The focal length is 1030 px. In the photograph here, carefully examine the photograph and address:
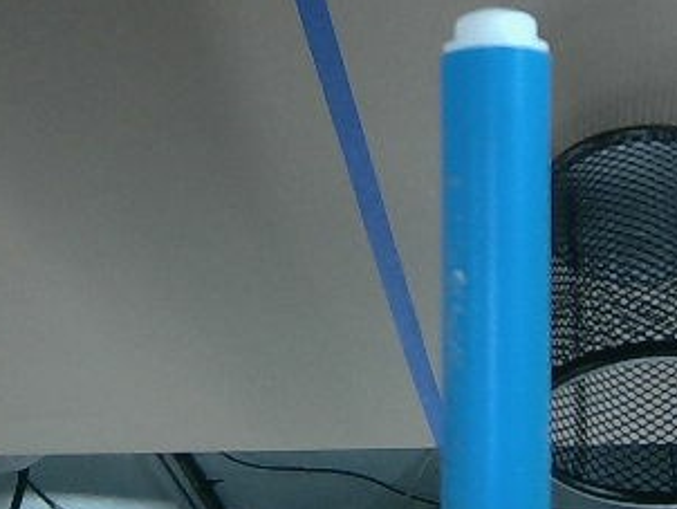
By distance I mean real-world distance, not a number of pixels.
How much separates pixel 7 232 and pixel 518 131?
1.197ft

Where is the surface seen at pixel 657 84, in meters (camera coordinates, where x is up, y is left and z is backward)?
(0.055, -0.103, -0.324)

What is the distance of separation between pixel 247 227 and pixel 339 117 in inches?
3.12

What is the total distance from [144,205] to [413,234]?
0.356 ft

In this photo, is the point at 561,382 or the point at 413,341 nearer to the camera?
the point at 561,382

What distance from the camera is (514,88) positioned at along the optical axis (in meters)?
0.122

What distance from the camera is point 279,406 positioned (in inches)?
21.20

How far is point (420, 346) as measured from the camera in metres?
0.475

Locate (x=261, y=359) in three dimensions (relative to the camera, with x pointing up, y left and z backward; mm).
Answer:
(-50, 37, -505)

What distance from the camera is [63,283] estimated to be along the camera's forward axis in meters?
0.476

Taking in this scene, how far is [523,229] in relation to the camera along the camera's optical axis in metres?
0.124

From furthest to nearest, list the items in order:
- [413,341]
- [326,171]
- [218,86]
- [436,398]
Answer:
[436,398] > [413,341] > [326,171] > [218,86]

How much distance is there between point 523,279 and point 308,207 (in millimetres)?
282

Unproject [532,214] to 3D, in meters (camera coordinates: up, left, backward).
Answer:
(0.005, -0.024, -0.125)

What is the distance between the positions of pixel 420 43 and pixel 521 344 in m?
0.217

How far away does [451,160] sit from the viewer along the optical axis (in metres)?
0.127

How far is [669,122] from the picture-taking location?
337 millimetres

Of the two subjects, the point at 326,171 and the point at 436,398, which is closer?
the point at 326,171

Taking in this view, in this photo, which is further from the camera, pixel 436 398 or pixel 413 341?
pixel 436 398

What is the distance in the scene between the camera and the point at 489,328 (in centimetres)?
12.5

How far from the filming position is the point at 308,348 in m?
0.489

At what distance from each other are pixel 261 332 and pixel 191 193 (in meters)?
0.099

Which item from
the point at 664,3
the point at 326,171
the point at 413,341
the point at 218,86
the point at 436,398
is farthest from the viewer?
the point at 436,398
